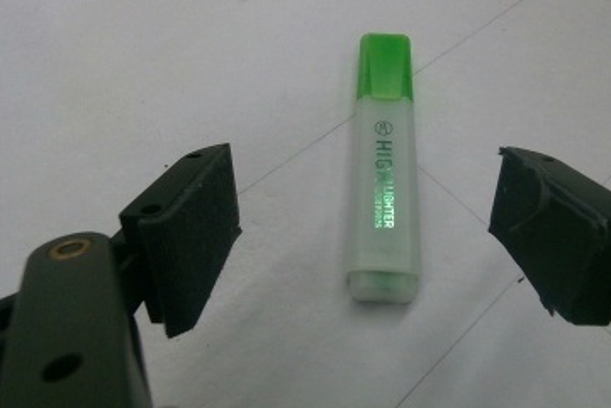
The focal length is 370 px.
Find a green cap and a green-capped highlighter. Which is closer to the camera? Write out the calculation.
Green cap: pixel (384, 58), depth ≈ 16.2 cm
Green-capped highlighter: pixel (384, 250), depth ≈ 12.2 cm
Compare the depths: 12.2 < 16.2
Answer: green-capped highlighter
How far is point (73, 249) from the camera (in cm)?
7.3
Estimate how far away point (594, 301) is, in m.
0.07
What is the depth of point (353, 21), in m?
0.20
